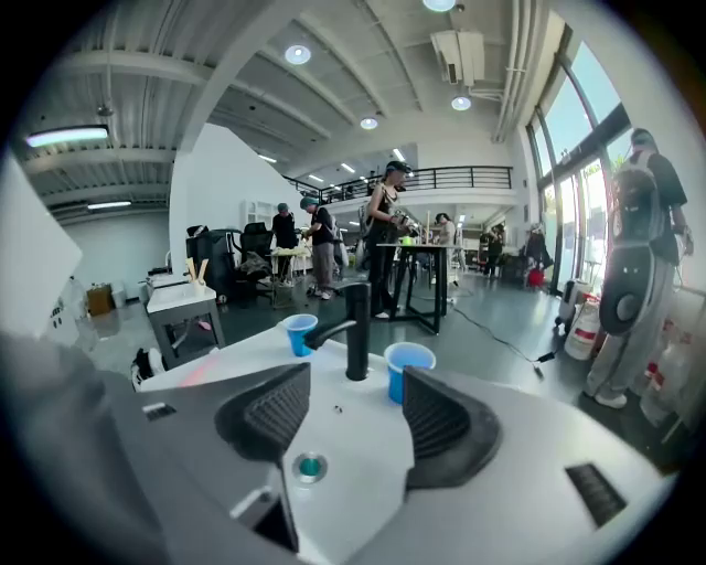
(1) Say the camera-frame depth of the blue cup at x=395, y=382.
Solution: around 8.6 inches
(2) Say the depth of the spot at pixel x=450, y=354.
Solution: around 41.0 inches
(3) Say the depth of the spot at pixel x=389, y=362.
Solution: around 8.7 inches
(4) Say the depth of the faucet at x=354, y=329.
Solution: around 10.2 inches
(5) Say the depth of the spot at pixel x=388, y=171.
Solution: around 56.4 inches
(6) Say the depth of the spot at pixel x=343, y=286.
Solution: around 9.8 inches
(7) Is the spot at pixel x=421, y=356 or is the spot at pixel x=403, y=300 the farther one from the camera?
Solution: the spot at pixel x=403, y=300
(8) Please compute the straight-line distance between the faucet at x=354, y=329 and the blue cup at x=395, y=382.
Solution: around 4.0 inches
